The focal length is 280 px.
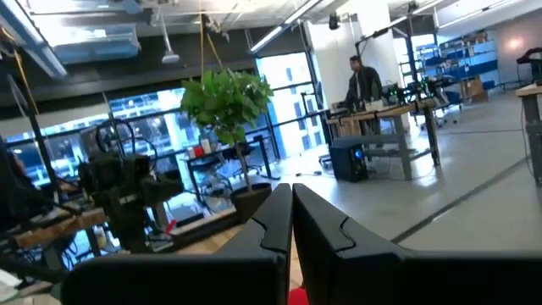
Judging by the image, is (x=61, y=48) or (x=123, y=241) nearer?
(x=123, y=241)

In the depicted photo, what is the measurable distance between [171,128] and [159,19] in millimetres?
1693

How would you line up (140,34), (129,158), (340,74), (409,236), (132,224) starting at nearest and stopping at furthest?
(129,158), (132,224), (409,236), (140,34), (340,74)

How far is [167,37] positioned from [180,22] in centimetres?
32.9

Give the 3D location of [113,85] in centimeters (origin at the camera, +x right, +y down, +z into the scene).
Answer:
(-250.3, -105.3, 439.0)

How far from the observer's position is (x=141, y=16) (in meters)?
3.742

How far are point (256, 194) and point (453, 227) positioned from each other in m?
2.032

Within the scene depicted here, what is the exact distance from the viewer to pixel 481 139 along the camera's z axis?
4.010 m

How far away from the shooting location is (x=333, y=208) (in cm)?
8.2

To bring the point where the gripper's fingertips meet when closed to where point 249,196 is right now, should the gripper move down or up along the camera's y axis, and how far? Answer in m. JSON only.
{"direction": "down", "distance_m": 0.096}

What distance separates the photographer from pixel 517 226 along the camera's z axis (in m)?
1.896

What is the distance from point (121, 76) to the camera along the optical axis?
174.07 inches

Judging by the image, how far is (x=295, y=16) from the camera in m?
4.537

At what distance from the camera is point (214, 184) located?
4187 millimetres

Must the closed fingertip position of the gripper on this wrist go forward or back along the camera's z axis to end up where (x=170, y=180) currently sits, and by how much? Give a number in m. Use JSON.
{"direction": "forward", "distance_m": 0.487}

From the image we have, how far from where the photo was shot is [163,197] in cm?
57.7

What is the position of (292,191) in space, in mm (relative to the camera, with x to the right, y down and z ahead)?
(8, 14, 96)

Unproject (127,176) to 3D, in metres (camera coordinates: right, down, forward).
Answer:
(-0.302, 0.054, 0.581)

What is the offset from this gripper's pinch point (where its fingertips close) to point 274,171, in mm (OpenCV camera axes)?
(74, 355, 4914)

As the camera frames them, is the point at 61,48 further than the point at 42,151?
Yes

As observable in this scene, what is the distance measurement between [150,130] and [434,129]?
164.48 inches

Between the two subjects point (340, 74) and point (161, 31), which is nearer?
point (161, 31)

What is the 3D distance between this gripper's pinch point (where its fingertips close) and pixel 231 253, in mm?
56

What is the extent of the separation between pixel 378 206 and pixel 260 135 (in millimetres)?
2769

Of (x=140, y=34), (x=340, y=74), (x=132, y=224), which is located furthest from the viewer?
(x=340, y=74)

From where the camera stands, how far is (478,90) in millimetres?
4944

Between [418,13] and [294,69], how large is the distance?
244.7 centimetres
